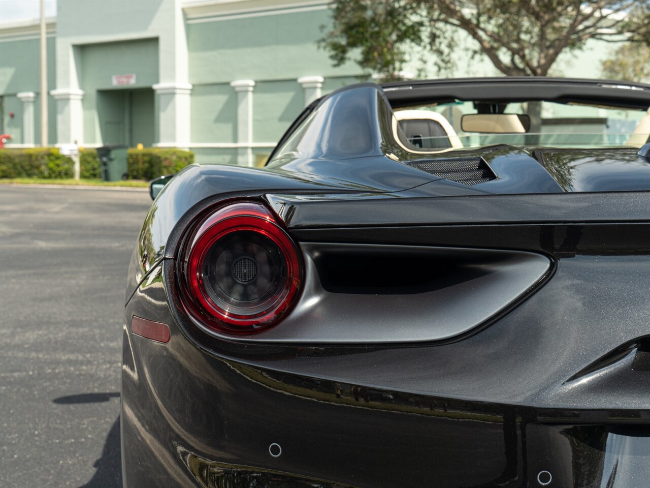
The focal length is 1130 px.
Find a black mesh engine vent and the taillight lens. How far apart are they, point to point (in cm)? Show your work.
Black mesh engine vent: pixel (457, 169), depth ≈ 201.3 cm
Taillight lens: pixel (239, 269), depth ≈ 185.2 cm
Gap in the image plane ≈ 41.3 cm
Depth gap = 201.3 - 185.2 = 16.1 cm
Total distance = √(gap in the image plane² + depth gap²) = √(41.3² + 16.1²) = 44.3 cm
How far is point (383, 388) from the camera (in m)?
1.770
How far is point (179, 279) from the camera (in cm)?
185.8
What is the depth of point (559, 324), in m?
1.776
